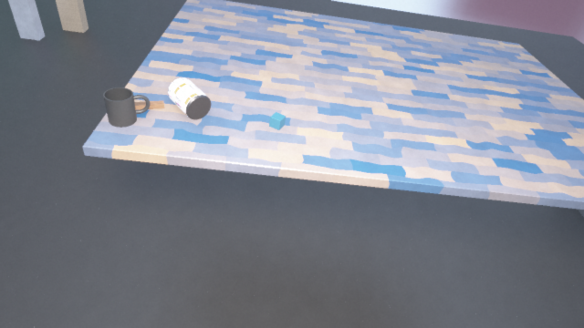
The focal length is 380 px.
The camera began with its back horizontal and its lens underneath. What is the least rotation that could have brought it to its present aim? 50 deg
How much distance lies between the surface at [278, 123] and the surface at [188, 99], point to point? 24 cm
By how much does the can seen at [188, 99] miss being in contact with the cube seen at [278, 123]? 16 cm
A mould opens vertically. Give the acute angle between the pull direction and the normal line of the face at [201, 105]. 90 deg
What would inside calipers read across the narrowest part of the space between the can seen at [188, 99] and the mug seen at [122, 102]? 6 cm
